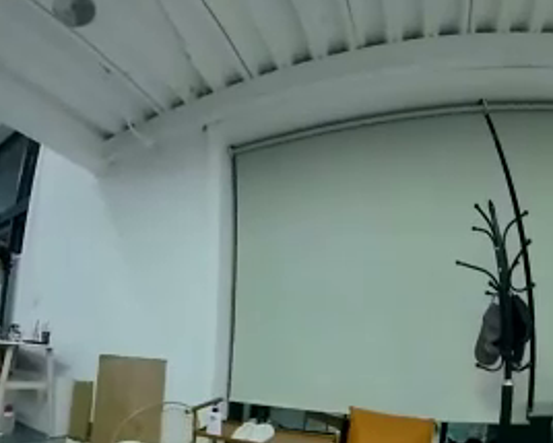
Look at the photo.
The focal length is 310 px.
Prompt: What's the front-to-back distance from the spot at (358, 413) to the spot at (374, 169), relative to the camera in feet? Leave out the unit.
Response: 2.4

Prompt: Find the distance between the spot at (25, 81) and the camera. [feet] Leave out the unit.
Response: 5.9

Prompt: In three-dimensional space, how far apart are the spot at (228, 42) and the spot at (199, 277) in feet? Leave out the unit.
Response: 4.9

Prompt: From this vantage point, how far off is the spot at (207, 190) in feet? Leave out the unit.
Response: 7.1

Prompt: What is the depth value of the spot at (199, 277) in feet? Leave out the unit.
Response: 6.3

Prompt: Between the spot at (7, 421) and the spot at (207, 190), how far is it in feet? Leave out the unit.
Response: 7.3

